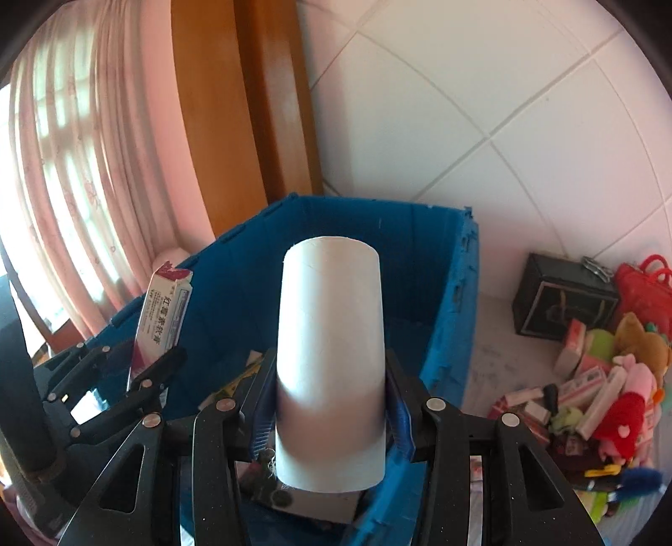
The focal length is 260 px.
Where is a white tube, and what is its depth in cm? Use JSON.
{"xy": [330, 427], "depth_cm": 8.2}
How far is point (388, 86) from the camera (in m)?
0.45
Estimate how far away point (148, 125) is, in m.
0.84
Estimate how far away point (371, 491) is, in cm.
25.8
